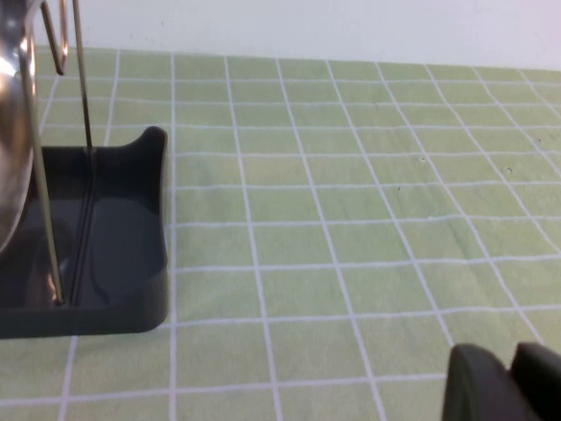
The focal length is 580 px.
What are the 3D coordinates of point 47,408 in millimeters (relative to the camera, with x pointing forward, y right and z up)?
(252, -102, -86)

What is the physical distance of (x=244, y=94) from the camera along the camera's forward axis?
1.592 feet

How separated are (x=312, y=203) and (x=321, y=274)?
0.213 feet

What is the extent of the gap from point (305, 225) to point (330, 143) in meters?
0.100

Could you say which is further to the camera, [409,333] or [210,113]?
[210,113]

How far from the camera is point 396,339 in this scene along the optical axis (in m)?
0.304

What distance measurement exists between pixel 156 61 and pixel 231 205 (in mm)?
204

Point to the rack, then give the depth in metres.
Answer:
(119,275), 0.316 metres

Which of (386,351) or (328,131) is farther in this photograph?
(328,131)

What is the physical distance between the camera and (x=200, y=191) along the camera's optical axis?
380mm

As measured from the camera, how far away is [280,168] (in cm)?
41.0

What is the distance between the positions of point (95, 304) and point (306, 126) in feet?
0.744

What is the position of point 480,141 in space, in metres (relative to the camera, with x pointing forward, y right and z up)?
(0.468, 0.158, 0.054)

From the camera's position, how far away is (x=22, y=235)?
333 mm

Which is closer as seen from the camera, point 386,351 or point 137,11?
point 386,351

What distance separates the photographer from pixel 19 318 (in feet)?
0.884

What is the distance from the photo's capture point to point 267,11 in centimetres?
52.7

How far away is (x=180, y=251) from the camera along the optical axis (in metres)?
0.335
